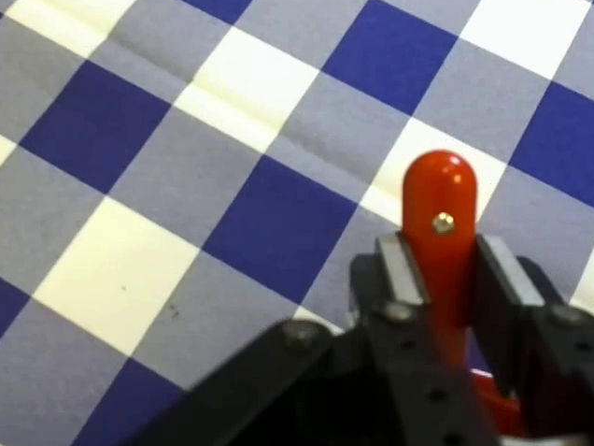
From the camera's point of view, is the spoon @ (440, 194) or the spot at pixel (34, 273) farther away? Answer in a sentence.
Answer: It's the spot at pixel (34, 273).
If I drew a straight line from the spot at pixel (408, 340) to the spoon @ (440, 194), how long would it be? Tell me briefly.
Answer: Best guess: 48 mm.
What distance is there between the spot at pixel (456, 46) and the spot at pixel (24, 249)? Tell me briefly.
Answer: Somewhere around 185 mm.
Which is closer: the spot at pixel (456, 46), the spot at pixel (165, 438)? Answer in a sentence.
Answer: It looks like the spot at pixel (165, 438) is nearer.
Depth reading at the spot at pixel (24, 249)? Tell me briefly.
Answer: Depth: 248 mm.
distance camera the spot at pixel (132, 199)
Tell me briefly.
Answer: Around 255 mm.
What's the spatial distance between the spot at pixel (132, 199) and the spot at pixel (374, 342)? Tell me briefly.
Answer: About 156 mm, straight-line.
